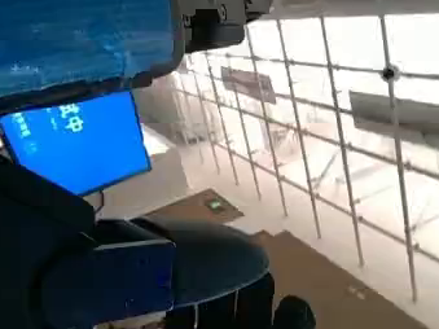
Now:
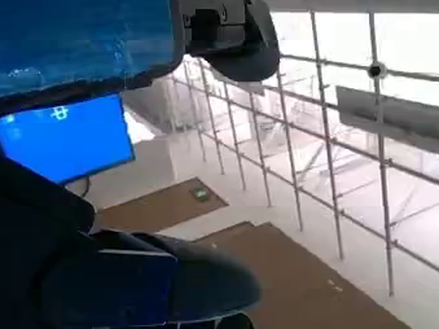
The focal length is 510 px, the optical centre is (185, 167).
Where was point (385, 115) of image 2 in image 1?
[400, 119]
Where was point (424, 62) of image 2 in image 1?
[438, 63]
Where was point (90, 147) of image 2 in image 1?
[106, 158]
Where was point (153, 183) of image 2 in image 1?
[168, 195]
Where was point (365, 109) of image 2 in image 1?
[380, 113]
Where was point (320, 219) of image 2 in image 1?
[338, 226]
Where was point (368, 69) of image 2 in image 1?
[381, 72]
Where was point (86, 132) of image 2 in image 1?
[102, 144]
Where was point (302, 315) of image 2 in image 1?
[324, 324]
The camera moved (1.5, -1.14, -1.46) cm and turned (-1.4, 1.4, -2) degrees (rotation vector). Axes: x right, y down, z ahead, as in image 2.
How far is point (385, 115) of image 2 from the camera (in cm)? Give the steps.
Match in image 1: (400, 119)
Lens distortion: small
Corrected for the turn = (400, 119) rotated by (1.4, -1.4, 2) degrees = (388, 114)
Parallax in x = 388 - 385 = 3 px, too small to triangulate
Depth ~ 312.3 cm
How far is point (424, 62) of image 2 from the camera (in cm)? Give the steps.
Match in image 1: (438, 63)
Lens distortion: small
Corrected for the turn = (438, 63) rotated by (1.4, -1.4, 2) degrees = (428, 60)
Parallax in x = 428 - 424 = 4 px, too small to triangulate
Depth ~ 274.1 cm
